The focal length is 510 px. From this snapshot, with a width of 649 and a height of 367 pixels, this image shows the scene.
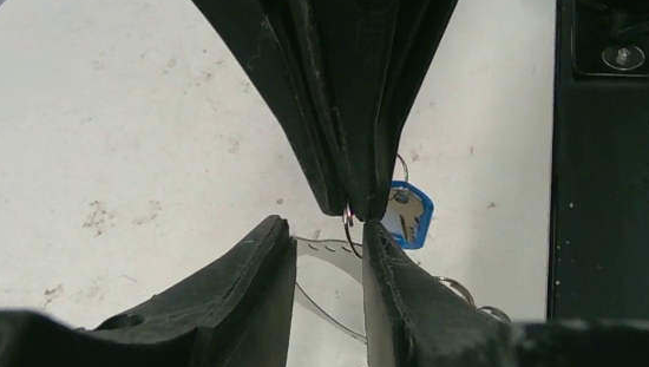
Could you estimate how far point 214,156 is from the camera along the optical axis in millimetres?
441

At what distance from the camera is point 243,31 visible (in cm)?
10.9

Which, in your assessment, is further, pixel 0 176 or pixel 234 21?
pixel 0 176

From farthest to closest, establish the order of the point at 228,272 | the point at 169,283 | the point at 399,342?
the point at 169,283, the point at 228,272, the point at 399,342

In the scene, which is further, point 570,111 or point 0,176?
point 0,176

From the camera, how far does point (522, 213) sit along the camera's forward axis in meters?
0.344

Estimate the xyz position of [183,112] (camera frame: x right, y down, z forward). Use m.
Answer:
(-0.132, -0.067, 0.483)

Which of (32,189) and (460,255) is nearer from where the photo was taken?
(460,255)

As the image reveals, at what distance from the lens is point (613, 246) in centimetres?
31.5

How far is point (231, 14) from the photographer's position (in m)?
0.106

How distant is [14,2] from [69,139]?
330 mm

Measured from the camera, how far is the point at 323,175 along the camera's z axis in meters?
0.139

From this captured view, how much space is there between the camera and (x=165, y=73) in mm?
524

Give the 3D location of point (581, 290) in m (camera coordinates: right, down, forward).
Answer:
(0.156, 0.065, 0.304)

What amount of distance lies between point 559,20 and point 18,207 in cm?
50.9

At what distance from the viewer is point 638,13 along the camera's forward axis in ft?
1.333

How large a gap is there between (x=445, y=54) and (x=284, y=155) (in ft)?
0.550

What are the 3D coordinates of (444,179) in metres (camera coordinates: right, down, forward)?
(0.089, -0.003, 0.374)

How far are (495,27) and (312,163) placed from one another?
1.242 feet

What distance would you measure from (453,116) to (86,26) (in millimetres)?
463

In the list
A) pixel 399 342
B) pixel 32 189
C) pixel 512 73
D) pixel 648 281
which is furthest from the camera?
pixel 32 189

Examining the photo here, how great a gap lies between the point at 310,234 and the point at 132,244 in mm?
145

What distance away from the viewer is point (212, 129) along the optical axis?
1.511 ft
